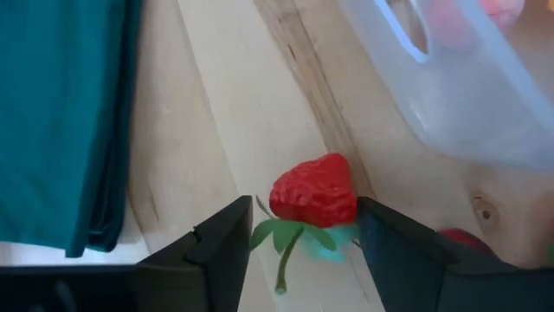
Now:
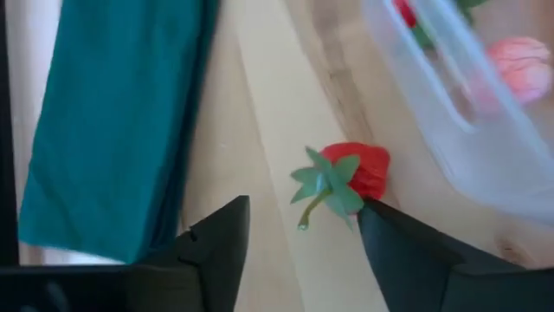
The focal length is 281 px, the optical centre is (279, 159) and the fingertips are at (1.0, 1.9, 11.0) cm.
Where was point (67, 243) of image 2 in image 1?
[6, 235]
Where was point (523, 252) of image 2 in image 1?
[494, 200]
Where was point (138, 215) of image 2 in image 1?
[74, 195]
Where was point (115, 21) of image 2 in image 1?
out of view
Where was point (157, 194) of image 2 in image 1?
[93, 168]
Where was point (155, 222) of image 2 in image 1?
[93, 200]
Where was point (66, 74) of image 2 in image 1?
out of view
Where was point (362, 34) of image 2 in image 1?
out of view
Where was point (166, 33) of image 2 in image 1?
out of view
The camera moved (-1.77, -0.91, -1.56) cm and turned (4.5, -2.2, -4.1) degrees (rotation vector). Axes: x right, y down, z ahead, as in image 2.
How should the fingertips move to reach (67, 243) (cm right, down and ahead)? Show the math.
In image 1: (6, 235)
Lens distortion: small
With the camera's turn undone = (6, 235) rotated by (-4.5, 2.2, 4.1) degrees = (15, 237)
Disparity in x = 15 − 67 = -52 px
Pixels from centre = 15 − 279 = -264 px
Depth = (focal length × move right − pixels from centre × move ahead) ÷ disparity = (281 × (-1.77) − (-264) × (-1.56)) ÷ (-52) = (-497.37 − 411.84) ÷ (-52) = -909.21 ÷ (-52) = 17.5 cm
Right of the camera ≈ -13.4 cm
Down from the camera ≈ 5.3 cm
From the fingertips = (right, down, depth) − fingertips = (-13.4, 5.3, 17.5) − (1.0, 1.9, 11.0) = (-14.4, 3.4, 6.5) cm
Between the fingers? no
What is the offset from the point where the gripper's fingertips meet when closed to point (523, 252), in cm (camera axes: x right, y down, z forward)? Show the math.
In image 1: (494, 200)
Lens distortion: small
With the camera's turn undone = (494, 200) rotated by (-4.5, 2.2, 4.1) degrees = (511, 241)
Disparity in x = 511 − 523 = -12 px
Pixels from centre = 511 − 279 = 232 px
Depth = (focal length × move right − pixels from centre × move ahead) ÷ disparity = (281 × (-1.77) − 232 × (-1.56)) ÷ (-12) = (-497.37 − (-361.92)) ÷ (-12) = -135.45 ÷ (-12) = 11.3 cm
Right of the camera ≈ 10.0 cm
Down from the camera ≈ 3.8 cm
From the fingertips = (right, down, depth) − fingertips = (10.0, 3.8, 11.3) − (1.0, 1.9, 11.0) = (9.0, 1.9, 0.3) cm
Between the fingers? no
